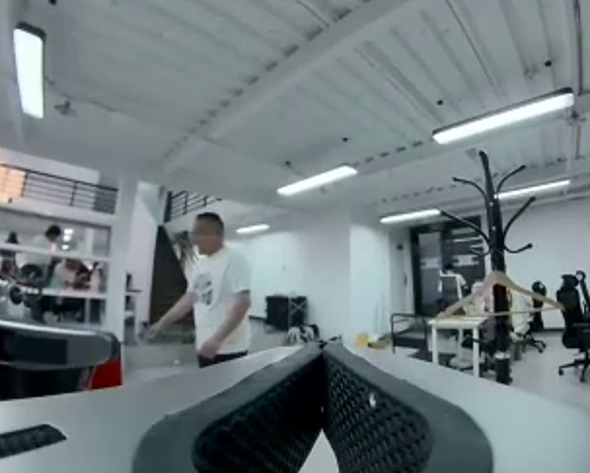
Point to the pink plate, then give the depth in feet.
I don't see a pink plate.
How far does the camera sit from the spot at pixel (143, 368)? Tell me briefly.
12.4 feet.
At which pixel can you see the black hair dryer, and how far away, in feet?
I can't find the black hair dryer in this picture.
Where in the image can you see the coat rack?
(497, 238)
How far from the camera would you say the spot at pixel (90, 308) is? Tell me briefly.
Roughly 12.2 feet.
